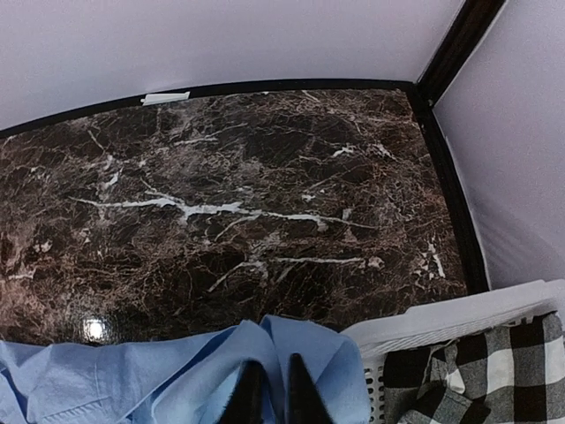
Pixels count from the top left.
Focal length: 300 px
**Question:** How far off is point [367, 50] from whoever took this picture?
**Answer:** approx. 33.8 centimetres

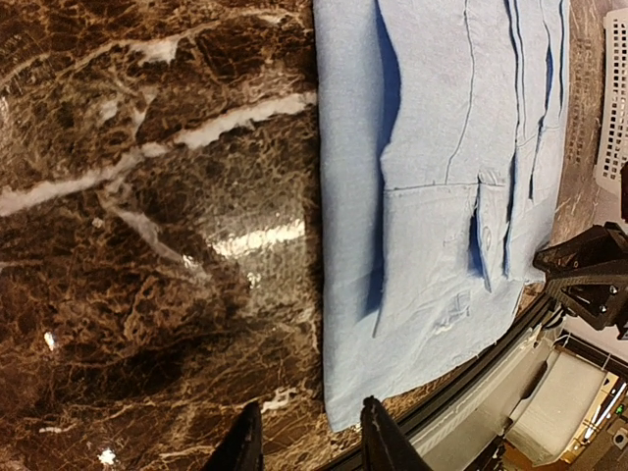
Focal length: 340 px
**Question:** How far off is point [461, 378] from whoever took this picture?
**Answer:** approx. 26.4 centimetres

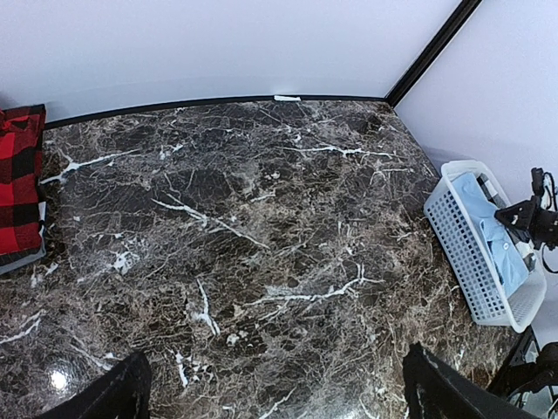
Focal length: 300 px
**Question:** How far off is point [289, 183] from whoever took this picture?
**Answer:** approx. 47.0 centimetres

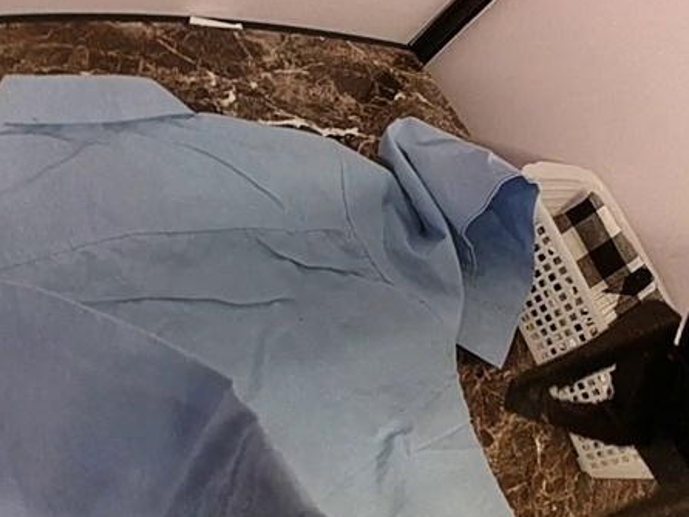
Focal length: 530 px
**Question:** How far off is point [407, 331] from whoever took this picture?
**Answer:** approx. 40.4 centimetres

